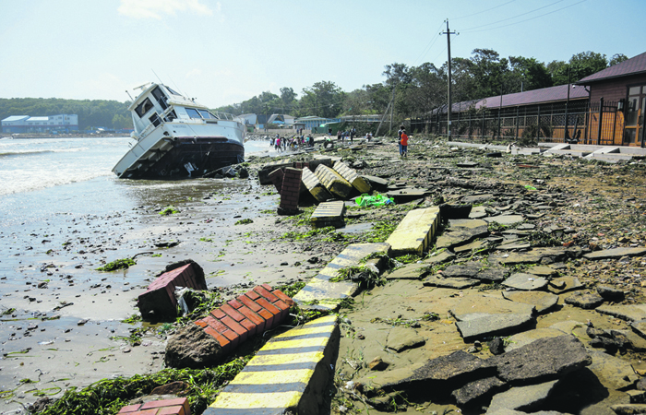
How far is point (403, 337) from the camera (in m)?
2.721
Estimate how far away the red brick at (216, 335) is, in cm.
278.9
